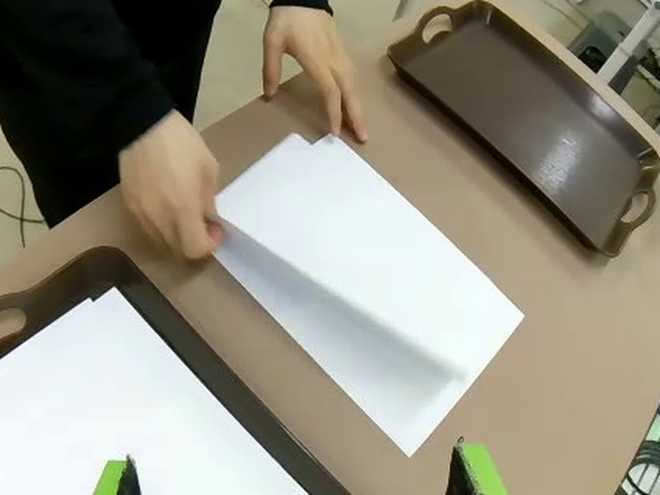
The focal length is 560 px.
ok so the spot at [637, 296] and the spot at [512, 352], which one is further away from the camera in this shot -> The spot at [637, 296]
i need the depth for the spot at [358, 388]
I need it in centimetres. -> 49.9 centimeters
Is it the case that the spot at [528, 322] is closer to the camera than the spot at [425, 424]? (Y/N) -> N
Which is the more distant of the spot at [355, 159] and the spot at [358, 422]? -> The spot at [355, 159]
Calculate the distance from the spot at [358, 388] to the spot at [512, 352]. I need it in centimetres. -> 18.2 centimeters
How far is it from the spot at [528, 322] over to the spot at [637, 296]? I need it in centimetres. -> 20.2 centimeters
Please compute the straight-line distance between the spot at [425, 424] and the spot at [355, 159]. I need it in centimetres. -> 29.9 centimeters
